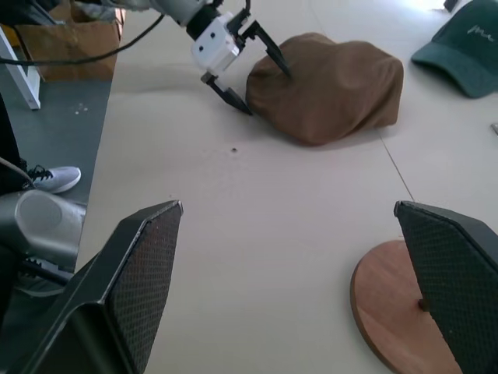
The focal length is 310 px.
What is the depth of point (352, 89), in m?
0.417
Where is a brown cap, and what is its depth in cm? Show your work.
Pixel: (343, 91)
Edge pixels: (248, 77), (399, 104)
Apparent size = sqrt((399 - 248)^2 + (104 - 77)^2) = 153 px
Actual size: about 22.3 cm
Distance from the camera = focal length * actual size / apparent size = 310 * 22.3 / 153 = 45.2 cm
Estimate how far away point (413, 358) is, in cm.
27.6
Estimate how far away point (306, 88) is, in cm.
41.1
